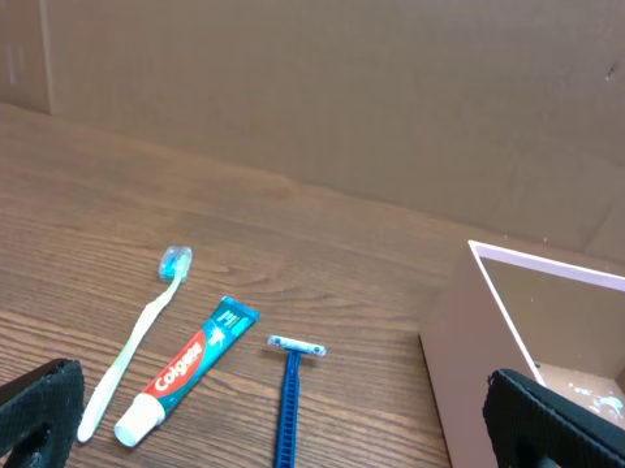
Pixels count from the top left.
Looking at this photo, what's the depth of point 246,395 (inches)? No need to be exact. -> approx. 11 inches
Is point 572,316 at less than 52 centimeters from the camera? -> yes
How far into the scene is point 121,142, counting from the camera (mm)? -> approx. 587 millimeters
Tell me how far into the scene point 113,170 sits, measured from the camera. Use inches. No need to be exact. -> approx. 20 inches
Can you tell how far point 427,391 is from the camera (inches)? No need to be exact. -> approx. 13 inches
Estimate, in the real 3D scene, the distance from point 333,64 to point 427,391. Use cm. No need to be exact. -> approx. 40 centimeters
